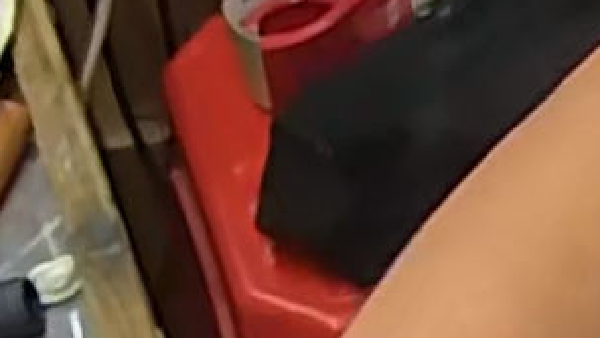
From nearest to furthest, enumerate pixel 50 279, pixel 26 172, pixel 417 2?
pixel 50 279
pixel 26 172
pixel 417 2

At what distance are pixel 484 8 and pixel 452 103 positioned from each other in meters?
0.053

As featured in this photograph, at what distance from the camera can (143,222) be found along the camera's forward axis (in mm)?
1079

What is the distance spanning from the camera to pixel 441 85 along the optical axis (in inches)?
26.55

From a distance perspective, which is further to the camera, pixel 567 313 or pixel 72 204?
pixel 72 204

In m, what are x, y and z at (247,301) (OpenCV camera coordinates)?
(-0.028, 0.071, 0.760)

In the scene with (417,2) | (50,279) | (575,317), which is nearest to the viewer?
(575,317)

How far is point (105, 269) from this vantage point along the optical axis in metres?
0.495

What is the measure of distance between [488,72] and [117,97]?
435 millimetres

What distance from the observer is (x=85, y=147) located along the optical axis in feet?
1.811

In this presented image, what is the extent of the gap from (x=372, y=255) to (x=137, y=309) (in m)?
0.247

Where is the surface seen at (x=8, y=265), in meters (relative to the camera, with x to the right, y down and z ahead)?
(-0.107, 0.036, 0.533)

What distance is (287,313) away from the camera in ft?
2.438

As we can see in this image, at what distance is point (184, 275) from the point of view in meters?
1.103

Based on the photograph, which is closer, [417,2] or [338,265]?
[338,265]

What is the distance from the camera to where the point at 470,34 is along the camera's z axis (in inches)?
26.92

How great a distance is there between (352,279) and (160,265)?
391 millimetres

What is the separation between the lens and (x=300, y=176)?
72.2 cm

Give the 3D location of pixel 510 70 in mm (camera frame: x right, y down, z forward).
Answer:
(100, -47, 667)

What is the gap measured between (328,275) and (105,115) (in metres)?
0.360

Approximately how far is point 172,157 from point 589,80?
2.230 ft

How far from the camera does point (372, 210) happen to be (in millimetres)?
699

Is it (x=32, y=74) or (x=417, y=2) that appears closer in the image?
(x=32, y=74)
